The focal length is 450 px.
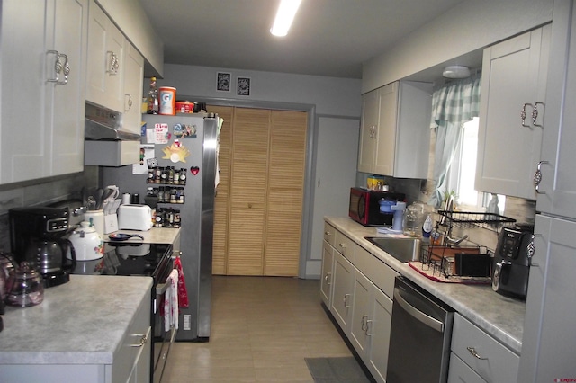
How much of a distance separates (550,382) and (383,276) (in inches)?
56.2

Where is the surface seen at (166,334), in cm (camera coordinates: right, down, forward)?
(-68, 80, 250)

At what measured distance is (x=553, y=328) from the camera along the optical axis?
4.13ft

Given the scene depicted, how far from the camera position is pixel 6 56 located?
1.19 meters

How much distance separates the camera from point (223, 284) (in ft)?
16.0

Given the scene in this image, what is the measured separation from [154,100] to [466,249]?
249cm

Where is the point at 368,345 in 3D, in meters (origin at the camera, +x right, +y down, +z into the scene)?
(0.52, 1.00, 2.90)

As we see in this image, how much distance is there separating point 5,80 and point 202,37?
2.66m

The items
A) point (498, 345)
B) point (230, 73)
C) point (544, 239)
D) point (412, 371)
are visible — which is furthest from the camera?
point (230, 73)

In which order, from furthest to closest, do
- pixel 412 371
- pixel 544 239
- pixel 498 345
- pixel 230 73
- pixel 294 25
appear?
pixel 230 73 → pixel 294 25 → pixel 412 371 → pixel 498 345 → pixel 544 239

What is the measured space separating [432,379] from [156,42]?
3.15 metres

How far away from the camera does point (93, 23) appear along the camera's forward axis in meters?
1.98

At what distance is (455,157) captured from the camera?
10.4 feet

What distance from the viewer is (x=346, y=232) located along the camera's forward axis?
11.5 feet

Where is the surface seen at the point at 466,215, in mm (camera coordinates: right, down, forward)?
(1192, 159, 2980)

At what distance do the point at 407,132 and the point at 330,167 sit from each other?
1.84 meters

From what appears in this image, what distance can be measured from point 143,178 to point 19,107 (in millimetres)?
2040

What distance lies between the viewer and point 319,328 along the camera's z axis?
12.5 feet

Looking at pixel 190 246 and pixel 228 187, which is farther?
pixel 228 187

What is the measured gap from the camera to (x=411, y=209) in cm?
351

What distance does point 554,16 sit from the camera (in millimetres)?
1336

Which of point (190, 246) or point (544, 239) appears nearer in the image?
point (544, 239)

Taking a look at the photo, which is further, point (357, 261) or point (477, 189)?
point (357, 261)
